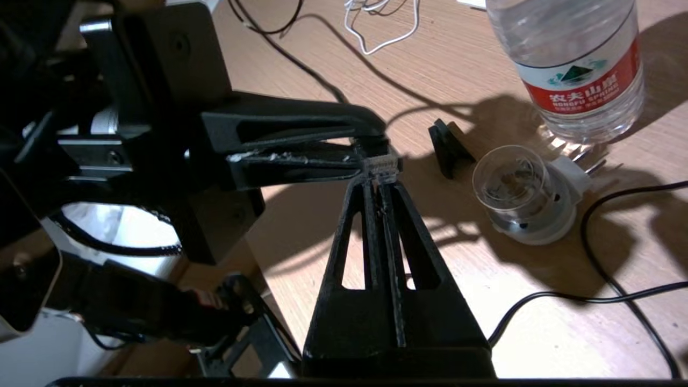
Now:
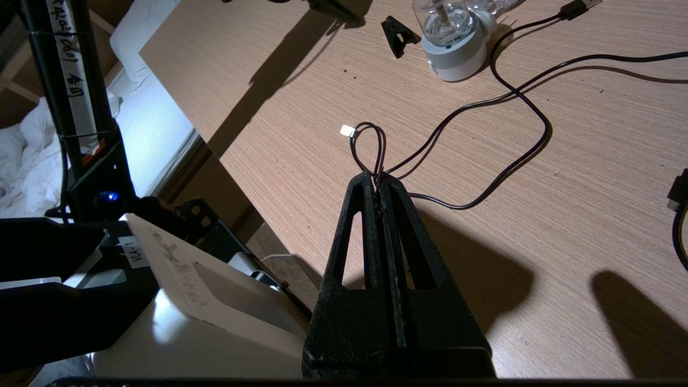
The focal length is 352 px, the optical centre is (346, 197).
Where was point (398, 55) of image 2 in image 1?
[448, 175]
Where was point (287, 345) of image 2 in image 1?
out of view
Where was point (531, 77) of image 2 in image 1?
[646, 272]
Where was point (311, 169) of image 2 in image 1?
hidden
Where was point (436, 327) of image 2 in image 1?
on the gripper
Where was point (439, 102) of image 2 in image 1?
[508, 270]
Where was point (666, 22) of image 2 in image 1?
out of view
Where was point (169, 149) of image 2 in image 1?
hidden
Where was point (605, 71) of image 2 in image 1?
out of view
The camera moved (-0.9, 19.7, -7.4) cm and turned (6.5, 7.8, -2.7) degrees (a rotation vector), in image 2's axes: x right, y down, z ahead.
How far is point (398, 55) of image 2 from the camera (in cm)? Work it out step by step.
Match in image 1: (448, 175)
Lens distortion: small
Corrected for the turn = (448, 175) rotated by (-6.5, -7.8, 2.7) degrees = (398, 219)
Disparity in y = 219 - 55 = 164 px
Pixels from centre = 219 - 197 = 22 px
Depth = (focal length · move down - pixels from centre · move ahead) / disparity = (352 · 19.7 - 22 · (-7.4)) / 164 = (6934.4 - (-162.8)) / 164 = 7097.2 / 164 = 43.3 cm
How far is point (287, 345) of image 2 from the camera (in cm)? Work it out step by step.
Match in image 1: out of view, so can't triangulate
Estimated depth ≈ 29.8 cm
